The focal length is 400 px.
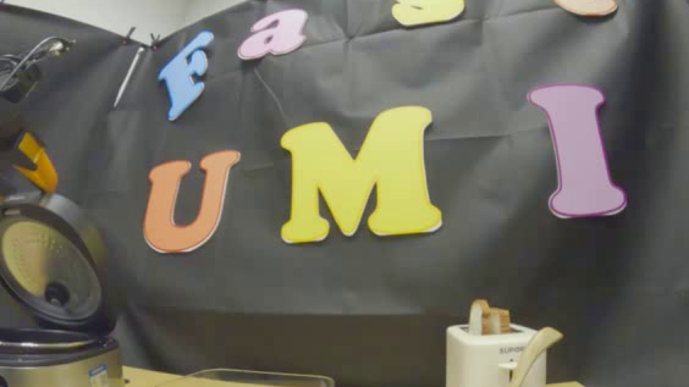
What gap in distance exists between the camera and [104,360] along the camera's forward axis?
0.42 m

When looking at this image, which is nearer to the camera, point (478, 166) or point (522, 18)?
point (478, 166)

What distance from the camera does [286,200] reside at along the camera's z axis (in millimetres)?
901

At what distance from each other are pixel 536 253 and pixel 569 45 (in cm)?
55.3

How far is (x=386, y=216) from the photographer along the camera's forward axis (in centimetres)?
79.0

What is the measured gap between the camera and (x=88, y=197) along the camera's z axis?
1195 mm

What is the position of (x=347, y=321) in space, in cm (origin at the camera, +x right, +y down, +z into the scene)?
(0.6, 28.3, 75.4)

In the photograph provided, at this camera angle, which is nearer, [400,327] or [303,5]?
[400,327]

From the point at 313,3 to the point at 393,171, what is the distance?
0.74 metres

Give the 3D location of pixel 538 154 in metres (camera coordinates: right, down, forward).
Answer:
(0.361, -0.103, 0.704)

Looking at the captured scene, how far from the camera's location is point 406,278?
73.8 cm

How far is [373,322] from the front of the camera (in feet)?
2.42

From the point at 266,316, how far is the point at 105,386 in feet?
1.46

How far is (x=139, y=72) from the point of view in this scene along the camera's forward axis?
139.4 cm

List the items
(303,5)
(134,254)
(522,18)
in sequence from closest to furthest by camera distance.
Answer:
(522,18)
(134,254)
(303,5)

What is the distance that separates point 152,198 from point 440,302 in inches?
33.98

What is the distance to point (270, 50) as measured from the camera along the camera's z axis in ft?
3.66

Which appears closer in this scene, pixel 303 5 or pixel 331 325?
pixel 331 325

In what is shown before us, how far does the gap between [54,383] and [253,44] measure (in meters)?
1.13

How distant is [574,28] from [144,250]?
1.28m

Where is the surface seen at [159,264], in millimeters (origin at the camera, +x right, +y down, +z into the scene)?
(-496, 188, 983)

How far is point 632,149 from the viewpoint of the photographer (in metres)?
0.65

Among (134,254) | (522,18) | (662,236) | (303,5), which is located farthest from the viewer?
(303,5)
